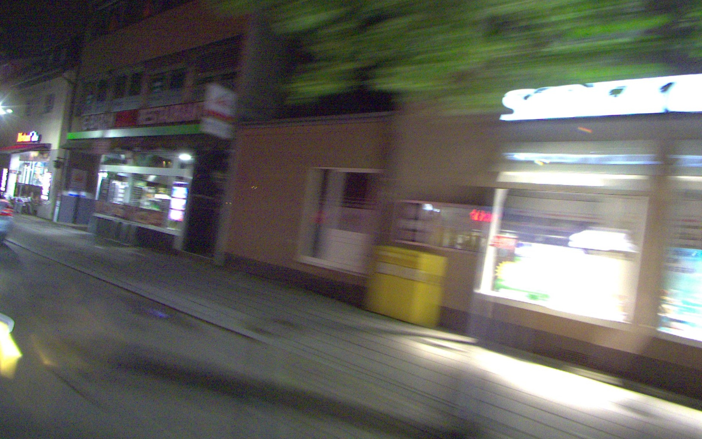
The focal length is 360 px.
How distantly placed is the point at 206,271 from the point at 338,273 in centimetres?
326

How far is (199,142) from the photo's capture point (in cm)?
1039

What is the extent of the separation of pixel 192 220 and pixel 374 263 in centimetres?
683

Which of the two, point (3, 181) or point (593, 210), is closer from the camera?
point (593, 210)

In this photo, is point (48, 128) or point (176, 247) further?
point (48, 128)

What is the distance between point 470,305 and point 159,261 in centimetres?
762

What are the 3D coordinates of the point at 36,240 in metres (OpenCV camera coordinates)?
(-8.71, 0.29, 9.95)

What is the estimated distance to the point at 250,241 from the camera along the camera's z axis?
375 inches

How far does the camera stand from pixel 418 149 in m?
6.94

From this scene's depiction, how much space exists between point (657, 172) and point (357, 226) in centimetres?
503

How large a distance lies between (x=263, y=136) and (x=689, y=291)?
9185mm

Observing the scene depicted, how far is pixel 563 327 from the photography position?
5.40m

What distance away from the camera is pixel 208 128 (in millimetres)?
9405

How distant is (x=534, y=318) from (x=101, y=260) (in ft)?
29.7

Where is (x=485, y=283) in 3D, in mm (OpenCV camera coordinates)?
(981, 387, 2663)

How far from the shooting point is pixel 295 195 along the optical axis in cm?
876

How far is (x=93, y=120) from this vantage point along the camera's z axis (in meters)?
15.2

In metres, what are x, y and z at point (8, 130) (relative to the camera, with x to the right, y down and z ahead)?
(-23.05, -6.39, 24.21)

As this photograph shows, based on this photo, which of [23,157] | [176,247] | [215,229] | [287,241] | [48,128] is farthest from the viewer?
[23,157]

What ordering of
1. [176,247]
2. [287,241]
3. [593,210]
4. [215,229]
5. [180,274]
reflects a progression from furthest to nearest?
1. [215,229]
2. [176,247]
3. [593,210]
4. [287,241]
5. [180,274]

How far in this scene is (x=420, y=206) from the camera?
6.75m

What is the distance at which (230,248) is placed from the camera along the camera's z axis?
9.94 metres

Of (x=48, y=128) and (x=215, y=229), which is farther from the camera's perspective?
(x=48, y=128)
